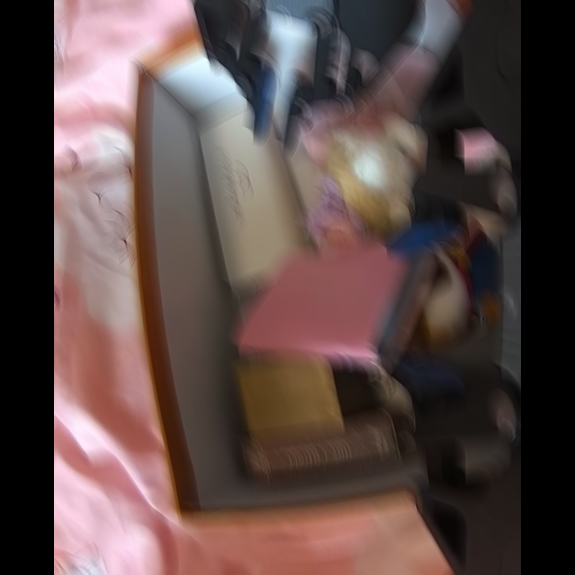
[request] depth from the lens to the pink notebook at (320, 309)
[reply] The pink notebook at (320, 309) sits 6.9 in from the camera.
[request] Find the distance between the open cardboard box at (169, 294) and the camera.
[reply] In camera coordinates, the open cardboard box at (169, 294) has a depth of 8.0 in.
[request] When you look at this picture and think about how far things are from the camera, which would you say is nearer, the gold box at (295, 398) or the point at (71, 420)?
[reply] Of the gold box at (295, 398) and the point at (71, 420), the one in front from the camera's view is the gold box at (295, 398).
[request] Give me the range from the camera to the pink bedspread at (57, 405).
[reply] The estimated depth of the pink bedspread at (57, 405) from the camera is 9.7 in.
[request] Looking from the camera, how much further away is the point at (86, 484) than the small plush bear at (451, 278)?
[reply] From the viewpoint, the point at (86, 484) is farther than the small plush bear at (451, 278) by approximately 2.6 in.
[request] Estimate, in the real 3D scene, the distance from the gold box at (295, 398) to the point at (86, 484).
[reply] Straight-line distance, the gold box at (295, 398) to the point at (86, 484): 8.3 in.
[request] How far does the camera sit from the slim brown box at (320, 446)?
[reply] Judging by eye, the slim brown box at (320, 446) is 7.6 in from the camera.
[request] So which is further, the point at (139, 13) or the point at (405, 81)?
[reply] From the camera's viewpoint, the farther of the point at (139, 13) and the point at (405, 81) is the point at (139, 13).
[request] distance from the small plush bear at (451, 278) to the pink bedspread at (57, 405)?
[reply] distance from the small plush bear at (451, 278) to the pink bedspread at (57, 405) is roughly 11.5 in
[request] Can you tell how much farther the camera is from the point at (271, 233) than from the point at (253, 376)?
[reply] With the point at (253, 376) set to zero depth, the point at (271, 233) sits at 2.0 in.
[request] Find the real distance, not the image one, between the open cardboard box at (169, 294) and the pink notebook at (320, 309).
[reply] Taking depth into account, the open cardboard box at (169, 294) and the pink notebook at (320, 309) are 3.4 in apart.
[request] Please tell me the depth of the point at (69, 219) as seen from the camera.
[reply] The point at (69, 219) sits 11.5 in from the camera.
